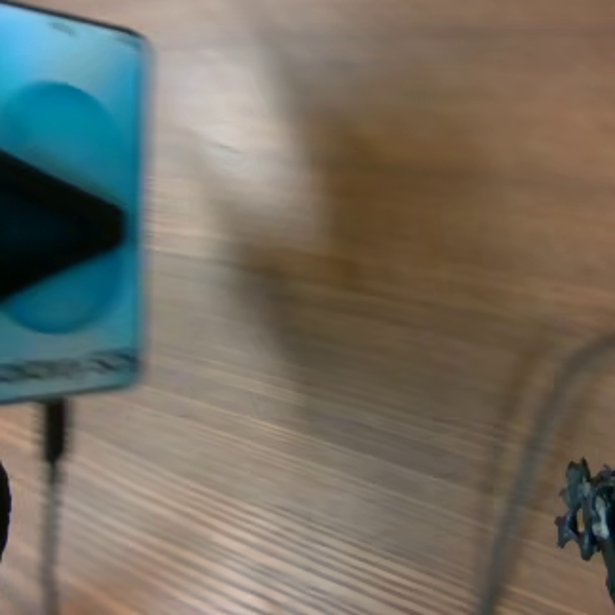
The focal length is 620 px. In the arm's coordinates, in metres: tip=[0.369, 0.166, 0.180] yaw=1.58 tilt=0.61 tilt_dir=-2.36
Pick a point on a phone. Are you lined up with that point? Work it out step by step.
Phone: at (52, 65)
Where the gripper would land if it went straight down: (499, 351)
Error right in the picture: about -0.121 m
Error up in the picture: about 0.100 m
Picture right, in the arm's axes = (cos(yaw), sin(yaw)) = (cos(1.58), sin(1.58)) = (-0.009, 1.000)
Picture up, in the arm's axes = (-sin(yaw), cos(yaw)) = (-1.000, -0.009)
Move = error right * picture right + error up * picture up = -0.121 * (-0.009, 1.000) + 0.100 * (-1.000, -0.009) = (-0.099, -0.122) m
Target = tip + move = (0.369, 0.166) + (-0.099, -0.122) = (0.270, 0.044) m
Distance to move = sqrt((-0.099)^2 + (-0.122)^2) = 0.157 m
Lined up (within 0.02 m)? 0.157 >= 0.02, so no
